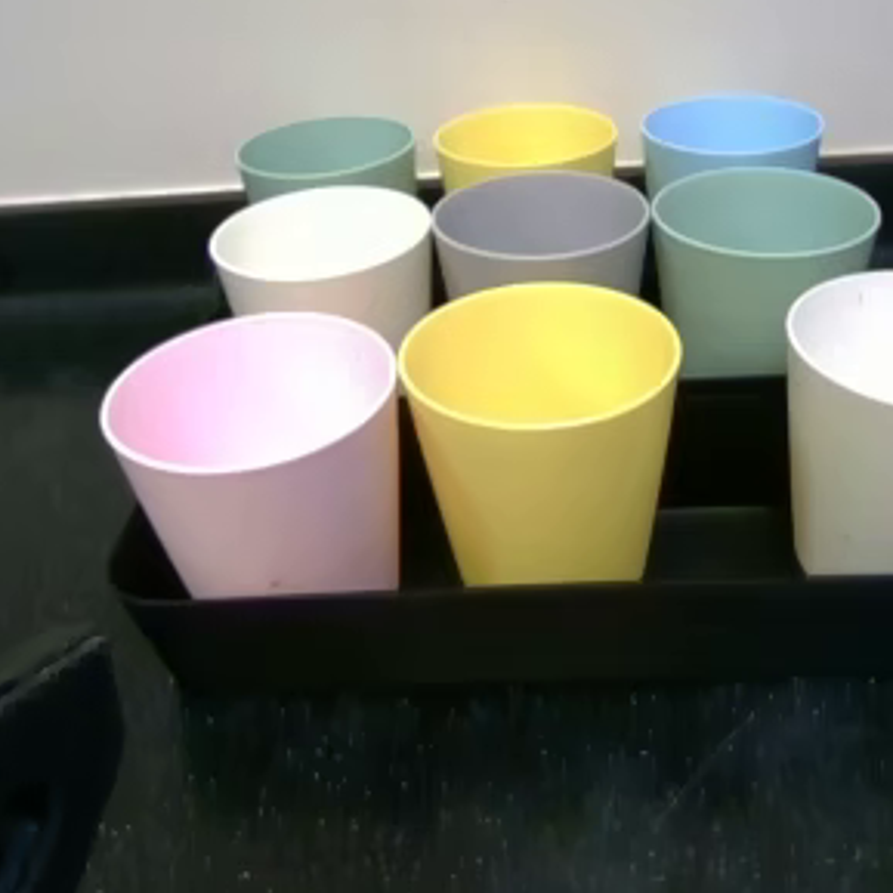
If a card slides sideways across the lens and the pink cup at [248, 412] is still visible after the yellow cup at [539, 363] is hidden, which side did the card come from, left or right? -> right
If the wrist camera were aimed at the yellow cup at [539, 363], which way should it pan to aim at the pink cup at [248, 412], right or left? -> left
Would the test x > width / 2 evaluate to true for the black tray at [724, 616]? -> yes
